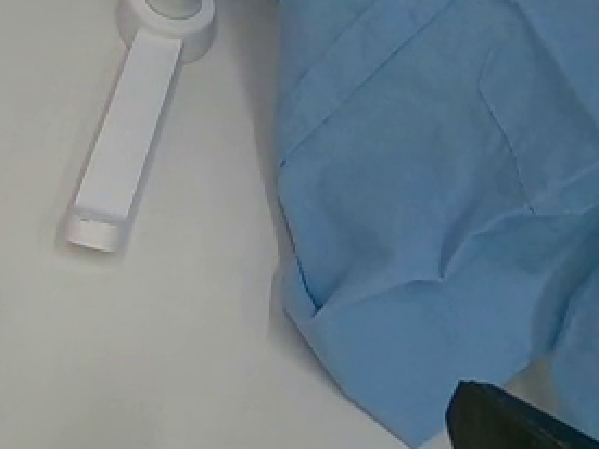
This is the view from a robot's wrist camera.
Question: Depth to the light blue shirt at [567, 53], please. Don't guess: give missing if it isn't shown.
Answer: ~38.6 centimeters

